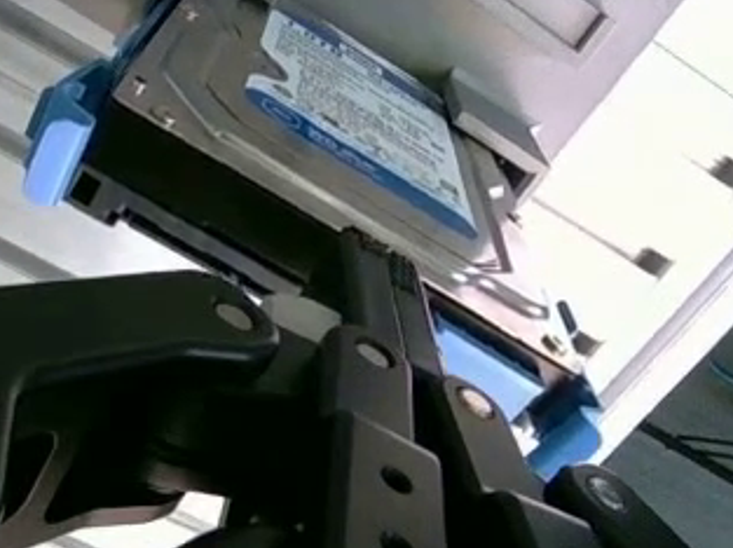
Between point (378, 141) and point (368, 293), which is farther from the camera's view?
point (378, 141)

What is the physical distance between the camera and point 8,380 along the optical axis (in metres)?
0.081

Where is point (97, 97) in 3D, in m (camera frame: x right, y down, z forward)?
(-0.047, -0.031, 0.161)

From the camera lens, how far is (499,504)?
0.098 metres

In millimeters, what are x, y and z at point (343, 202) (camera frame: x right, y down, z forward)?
(-5, -13, 172)

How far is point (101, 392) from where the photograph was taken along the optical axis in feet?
0.309

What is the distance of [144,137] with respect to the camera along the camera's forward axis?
0.156m

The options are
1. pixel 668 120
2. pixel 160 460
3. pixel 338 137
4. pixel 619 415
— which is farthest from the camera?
pixel 619 415

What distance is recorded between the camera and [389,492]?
89mm

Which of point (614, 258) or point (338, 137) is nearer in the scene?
point (338, 137)

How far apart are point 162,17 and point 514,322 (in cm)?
10.5

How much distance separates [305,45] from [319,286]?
113 mm

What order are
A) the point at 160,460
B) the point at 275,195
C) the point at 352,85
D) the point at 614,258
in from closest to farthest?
the point at 160,460
the point at 275,195
the point at 352,85
the point at 614,258

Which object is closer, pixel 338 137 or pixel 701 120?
pixel 338 137

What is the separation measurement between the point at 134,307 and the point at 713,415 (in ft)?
4.497

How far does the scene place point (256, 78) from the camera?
0.655 ft

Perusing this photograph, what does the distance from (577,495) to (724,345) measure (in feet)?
4.213

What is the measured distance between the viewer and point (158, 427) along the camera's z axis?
10.5cm

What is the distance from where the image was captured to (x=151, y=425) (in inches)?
4.12

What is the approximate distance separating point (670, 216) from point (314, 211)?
0.205 metres

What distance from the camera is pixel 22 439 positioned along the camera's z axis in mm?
89

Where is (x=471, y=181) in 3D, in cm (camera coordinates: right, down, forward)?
(2.6, -2.3, 23.8)

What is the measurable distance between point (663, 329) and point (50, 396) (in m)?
0.304
